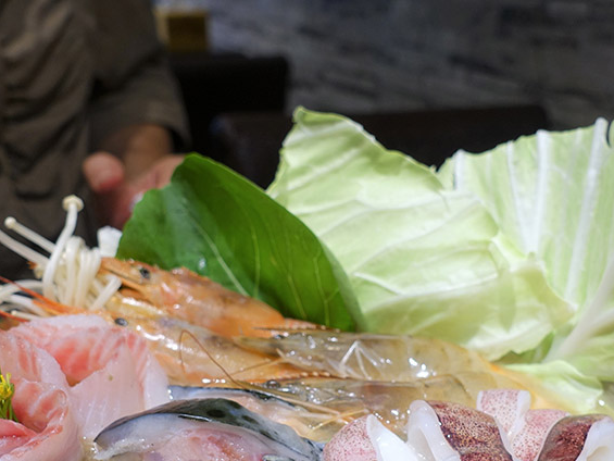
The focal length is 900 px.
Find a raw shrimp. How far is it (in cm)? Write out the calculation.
Location: (371, 356)
Edges: (238, 340), (512, 382)
Size in pixels = sqrt((512 - 238)^2 + (382 - 340)^2) = 277 px
Physical size: about 9.7 cm
Distance from the camera = focal length * physical size / size in pixels = 900 * 9.7 / 277 = 31.5 cm
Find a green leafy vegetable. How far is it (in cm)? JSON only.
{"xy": [506, 237], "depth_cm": 33.5}
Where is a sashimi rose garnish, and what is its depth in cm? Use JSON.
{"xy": [32, 396], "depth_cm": 24.6}
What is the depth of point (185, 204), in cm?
33.9
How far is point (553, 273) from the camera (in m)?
0.332
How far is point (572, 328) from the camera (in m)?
0.320
